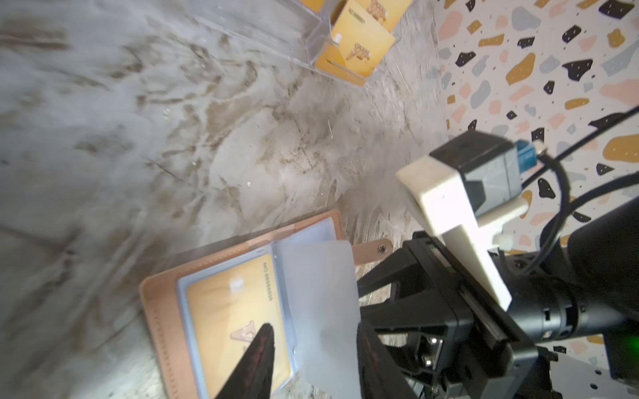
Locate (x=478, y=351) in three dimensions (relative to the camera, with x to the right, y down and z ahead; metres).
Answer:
(0.092, 0.076, 0.126)

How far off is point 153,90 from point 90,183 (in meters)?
0.05

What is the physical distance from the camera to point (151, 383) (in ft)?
0.37

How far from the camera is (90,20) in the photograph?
0.343 feet

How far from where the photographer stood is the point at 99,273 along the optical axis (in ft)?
0.33

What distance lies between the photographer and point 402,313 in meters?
0.14

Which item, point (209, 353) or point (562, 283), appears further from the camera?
point (562, 283)

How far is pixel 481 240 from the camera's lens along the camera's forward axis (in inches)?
4.44

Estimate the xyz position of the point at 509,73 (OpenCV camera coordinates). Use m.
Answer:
(0.469, -0.305, 0.544)

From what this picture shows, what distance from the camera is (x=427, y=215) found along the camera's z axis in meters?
0.11

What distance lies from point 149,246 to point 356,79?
0.25 meters

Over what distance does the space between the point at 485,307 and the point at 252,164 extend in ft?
0.55

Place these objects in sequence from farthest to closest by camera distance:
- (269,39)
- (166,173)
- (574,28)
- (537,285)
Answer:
(574,28), (269,39), (537,285), (166,173)

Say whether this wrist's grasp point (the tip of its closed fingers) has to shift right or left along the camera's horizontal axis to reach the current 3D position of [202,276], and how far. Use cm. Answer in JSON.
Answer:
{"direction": "left", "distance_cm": 6.4}

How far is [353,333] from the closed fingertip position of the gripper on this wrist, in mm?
36

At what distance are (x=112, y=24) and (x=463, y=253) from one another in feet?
0.72

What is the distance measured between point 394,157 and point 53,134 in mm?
333

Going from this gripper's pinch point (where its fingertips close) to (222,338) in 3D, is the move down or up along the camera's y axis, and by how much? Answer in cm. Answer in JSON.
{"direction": "down", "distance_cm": 2.1}

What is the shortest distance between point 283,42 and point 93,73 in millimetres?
135

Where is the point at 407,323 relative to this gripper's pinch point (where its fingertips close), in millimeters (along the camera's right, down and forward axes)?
(53, 12, 35)

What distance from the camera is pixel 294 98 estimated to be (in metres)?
0.19

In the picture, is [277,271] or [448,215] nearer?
[448,215]

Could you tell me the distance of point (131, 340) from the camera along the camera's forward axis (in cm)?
10.7

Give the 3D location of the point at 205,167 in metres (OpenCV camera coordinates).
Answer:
(-0.067, -0.023, 0.137)

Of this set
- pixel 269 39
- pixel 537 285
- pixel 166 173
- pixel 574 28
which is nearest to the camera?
pixel 166 173

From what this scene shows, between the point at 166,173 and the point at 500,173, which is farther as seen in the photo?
the point at 166,173

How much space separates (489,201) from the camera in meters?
0.11
